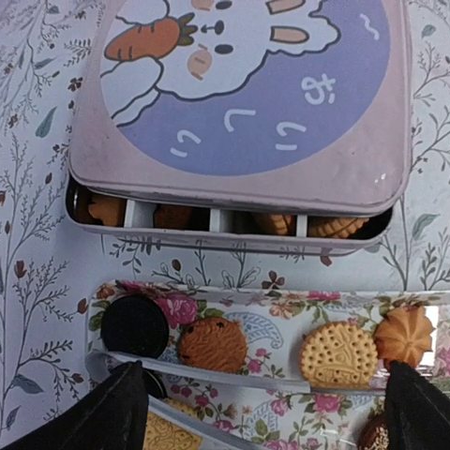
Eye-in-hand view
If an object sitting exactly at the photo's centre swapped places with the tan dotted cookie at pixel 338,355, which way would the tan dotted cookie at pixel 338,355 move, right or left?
left

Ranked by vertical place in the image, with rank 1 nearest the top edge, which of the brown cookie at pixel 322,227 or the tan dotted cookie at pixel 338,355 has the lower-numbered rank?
the brown cookie

